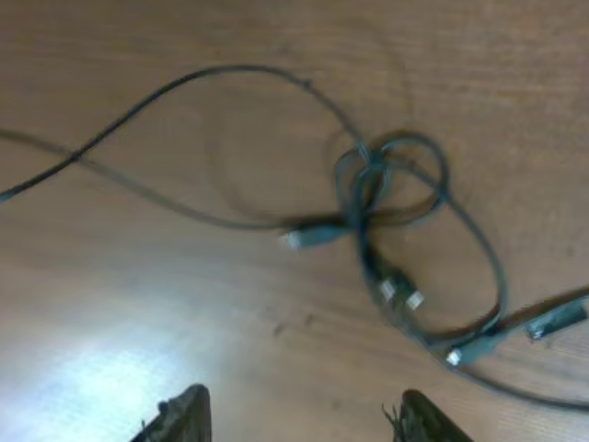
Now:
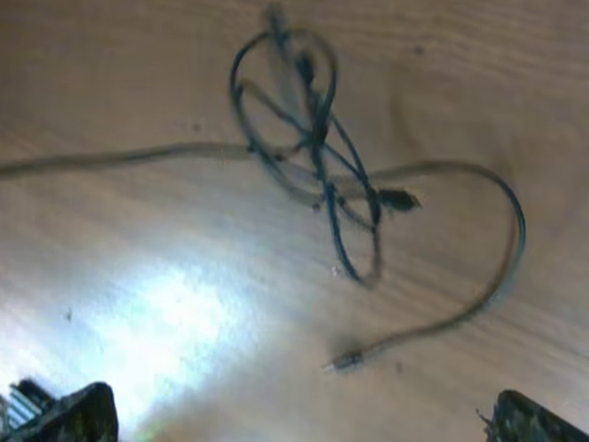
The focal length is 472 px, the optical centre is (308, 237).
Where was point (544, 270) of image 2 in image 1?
[464, 279]
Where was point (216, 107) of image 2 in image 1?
[117, 162]
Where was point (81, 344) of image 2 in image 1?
out of view
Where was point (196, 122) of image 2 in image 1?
[97, 179]
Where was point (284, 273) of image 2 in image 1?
[209, 324]
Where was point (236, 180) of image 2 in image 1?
[147, 234]
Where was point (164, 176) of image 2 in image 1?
[69, 240]
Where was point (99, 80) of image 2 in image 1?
out of view
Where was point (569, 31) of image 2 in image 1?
[446, 50]
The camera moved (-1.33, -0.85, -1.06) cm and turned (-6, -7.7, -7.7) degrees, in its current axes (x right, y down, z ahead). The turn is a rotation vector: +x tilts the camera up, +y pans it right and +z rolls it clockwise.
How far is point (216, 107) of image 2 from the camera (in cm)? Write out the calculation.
Same point in image 1: (117, 162)
Lens distortion: small
With the camera's turn undone = (117, 162) rotated by (6, 7.7, 7.7) degrees = (198, 94)
Shift in x = 198 − 216 = -18 px
Pixels from centre = 198 − 308 = -110 px
Depth = (focal length × move right − pixels from centre × move ahead) ÷ shift = (472 × (-1.33) − (-110) × (-1.06)) ÷ (-18) = (-627.76 − 116.6) ÷ (-18) = -744.36 ÷ (-18) = 41.4 cm
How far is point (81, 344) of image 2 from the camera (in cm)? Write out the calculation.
Same point in image 1: out of view, so can't triangulate
Depth ≈ 56.2 cm
